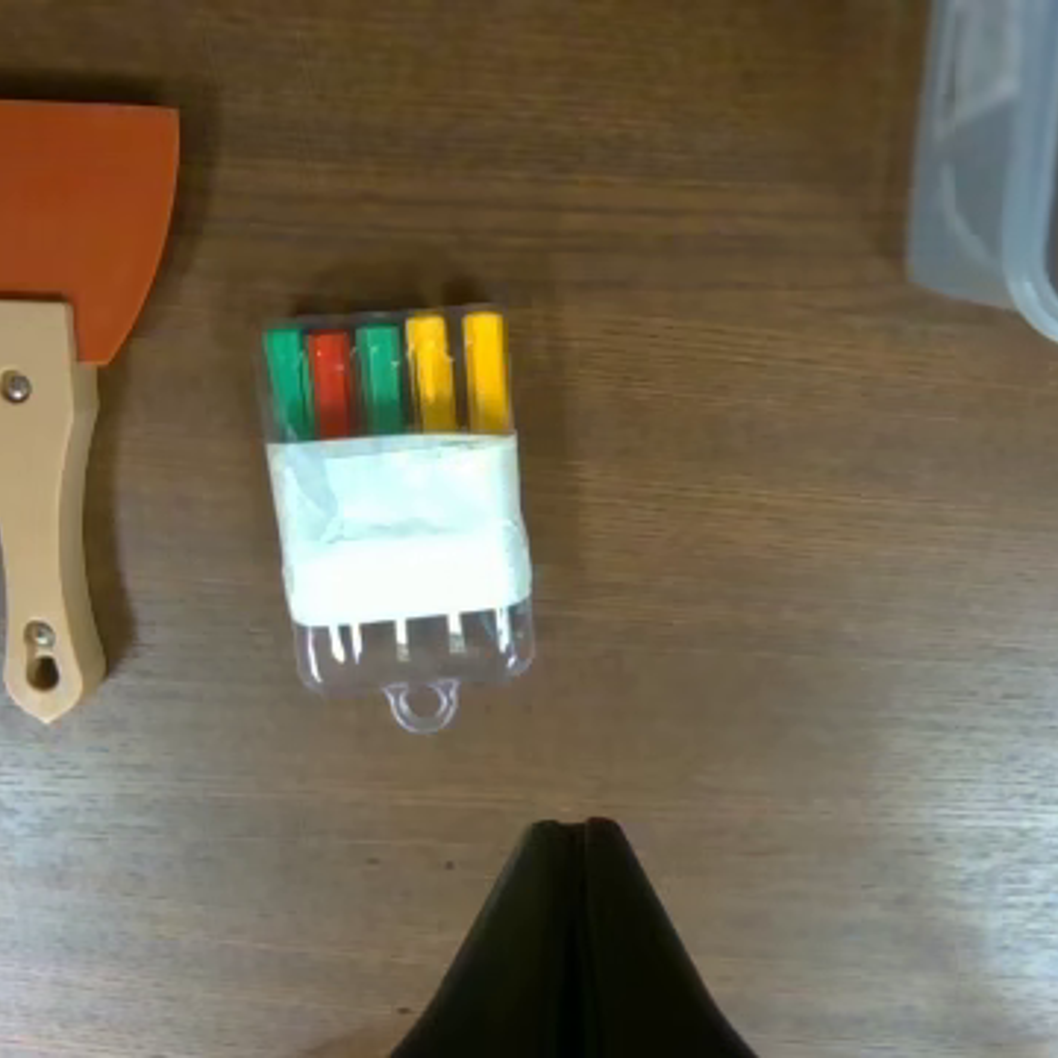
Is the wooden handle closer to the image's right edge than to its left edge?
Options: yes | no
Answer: no
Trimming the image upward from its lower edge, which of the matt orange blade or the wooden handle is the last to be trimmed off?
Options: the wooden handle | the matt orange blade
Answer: the matt orange blade
